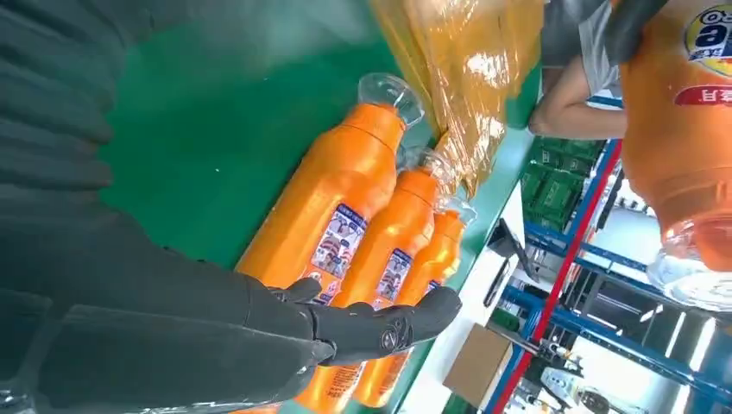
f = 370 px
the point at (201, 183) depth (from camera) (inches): 9.7
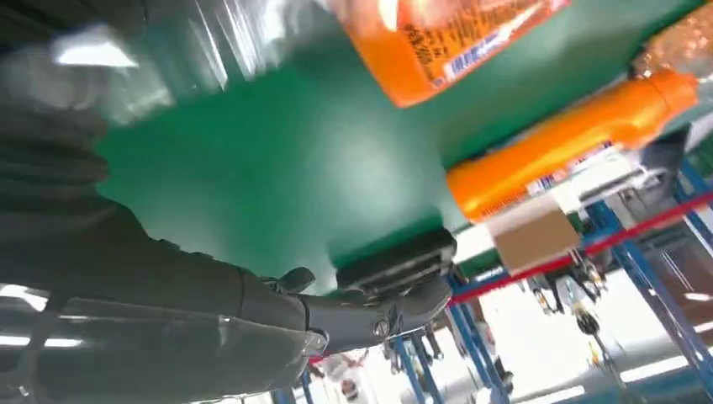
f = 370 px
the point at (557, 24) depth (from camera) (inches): 11.4
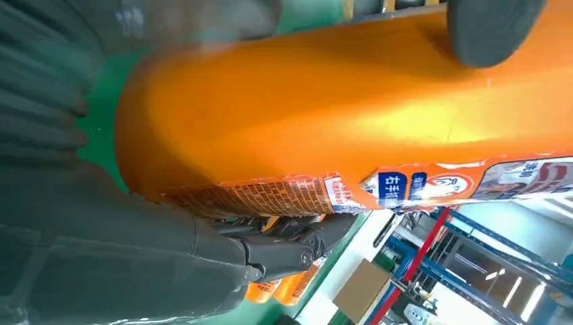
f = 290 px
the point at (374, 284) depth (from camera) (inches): 43.2
